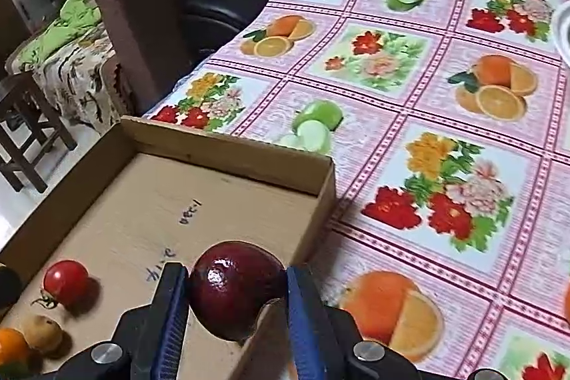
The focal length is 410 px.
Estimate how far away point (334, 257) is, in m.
0.246
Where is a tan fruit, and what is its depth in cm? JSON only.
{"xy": [43, 331], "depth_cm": 23.3}
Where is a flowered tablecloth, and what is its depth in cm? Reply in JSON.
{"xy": [457, 85], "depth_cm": 31.2}
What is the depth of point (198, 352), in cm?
22.1
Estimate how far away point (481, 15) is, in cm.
34.2
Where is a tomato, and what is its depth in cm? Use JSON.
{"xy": [65, 278], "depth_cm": 25.5}
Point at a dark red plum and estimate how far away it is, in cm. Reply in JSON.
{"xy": [237, 298], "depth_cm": 10.9}
